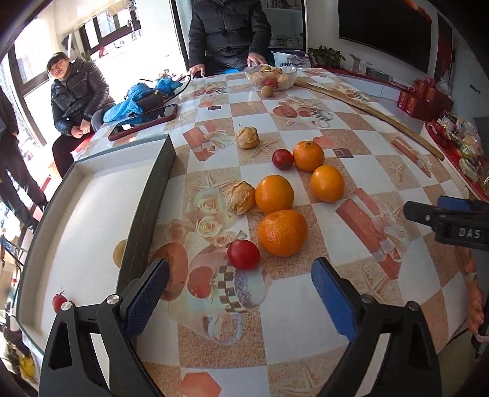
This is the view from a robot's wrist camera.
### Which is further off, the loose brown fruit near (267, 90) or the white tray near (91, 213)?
The loose brown fruit

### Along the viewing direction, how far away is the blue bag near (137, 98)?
13.8 inches

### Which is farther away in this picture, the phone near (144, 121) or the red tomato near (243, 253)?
The phone

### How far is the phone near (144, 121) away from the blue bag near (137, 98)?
4.0 inches

